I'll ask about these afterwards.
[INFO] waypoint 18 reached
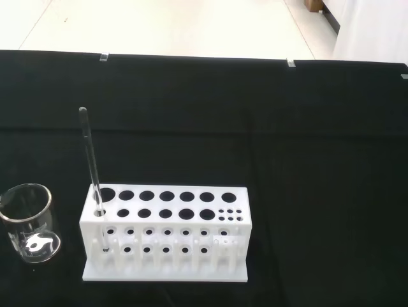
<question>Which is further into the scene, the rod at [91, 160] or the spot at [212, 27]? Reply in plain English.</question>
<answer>It's the spot at [212, 27].</answer>
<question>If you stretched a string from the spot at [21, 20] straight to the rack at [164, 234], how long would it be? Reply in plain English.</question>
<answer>Looks like 307.2 centimeters.</answer>
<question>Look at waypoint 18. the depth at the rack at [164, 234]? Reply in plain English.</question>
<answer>I'd say 53.9 centimeters.</answer>
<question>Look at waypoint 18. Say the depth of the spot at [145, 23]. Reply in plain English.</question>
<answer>314.0 centimeters, roughly.</answer>
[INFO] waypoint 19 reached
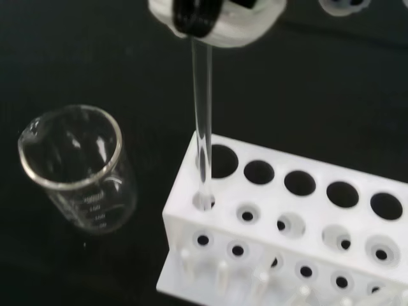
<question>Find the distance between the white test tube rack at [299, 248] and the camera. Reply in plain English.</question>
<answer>Its depth is about 23.9 centimeters.</answer>
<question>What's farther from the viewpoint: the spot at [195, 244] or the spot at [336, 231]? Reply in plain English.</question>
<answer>My answer is the spot at [195, 244].</answer>
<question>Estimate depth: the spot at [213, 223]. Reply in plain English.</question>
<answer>Roughly 24.9 centimeters.</answer>
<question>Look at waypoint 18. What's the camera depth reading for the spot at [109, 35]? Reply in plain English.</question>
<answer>Somewhere near 293.4 centimeters.</answer>
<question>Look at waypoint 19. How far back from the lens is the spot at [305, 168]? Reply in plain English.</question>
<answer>The camera is 27.0 centimeters from the spot at [305, 168].</answer>
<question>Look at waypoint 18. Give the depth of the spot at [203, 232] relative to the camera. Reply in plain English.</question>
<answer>54.0 centimeters or so.</answer>
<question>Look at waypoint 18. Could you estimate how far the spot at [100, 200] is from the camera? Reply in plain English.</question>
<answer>The depth is 51.4 centimeters.</answer>
